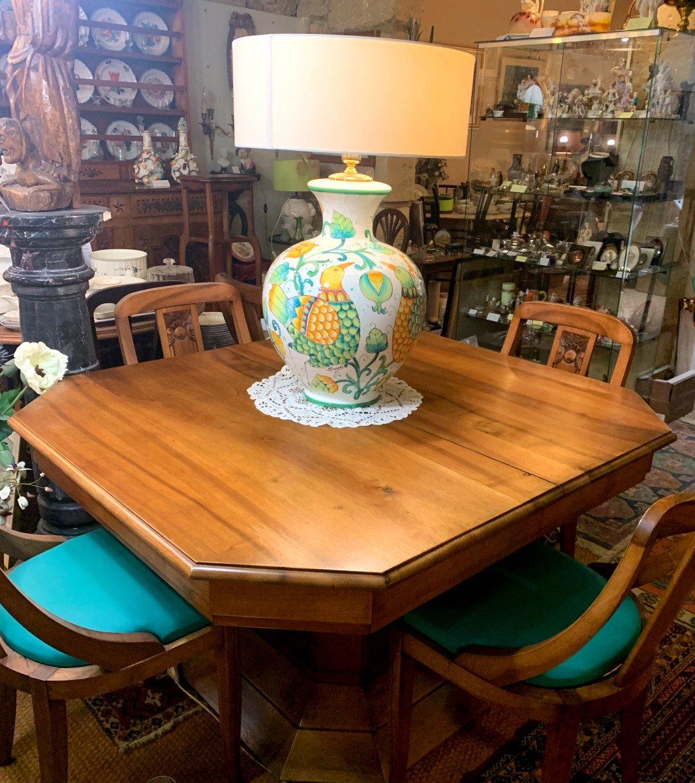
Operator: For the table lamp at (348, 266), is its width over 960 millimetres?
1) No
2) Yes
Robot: 1
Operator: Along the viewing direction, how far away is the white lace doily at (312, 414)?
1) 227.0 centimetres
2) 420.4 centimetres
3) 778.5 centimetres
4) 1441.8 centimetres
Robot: 1
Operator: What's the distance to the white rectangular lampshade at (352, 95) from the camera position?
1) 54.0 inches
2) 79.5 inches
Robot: 2
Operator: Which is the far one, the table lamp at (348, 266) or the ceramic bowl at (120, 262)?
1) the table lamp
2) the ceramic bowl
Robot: 2
